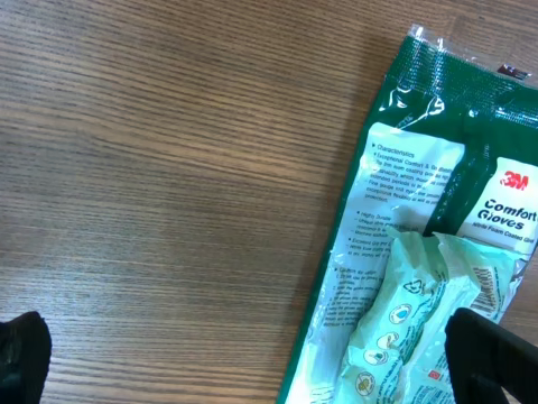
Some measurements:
Query: If the package at (478, 147) swapped spots with whatever lies at the centre of the frame, would the centre item head right or left?
Result: right
Query: Suppose the gripper grabbed at its current spot and missed the package at (478, 147); from the camera's view, was the package at (478, 147) to the left or right of the miss?
Result: right
Query: In the camera's view, shifting the gripper which way, right or left, would widen the sideways gap to the barcode at (485, 302)?
Result: left
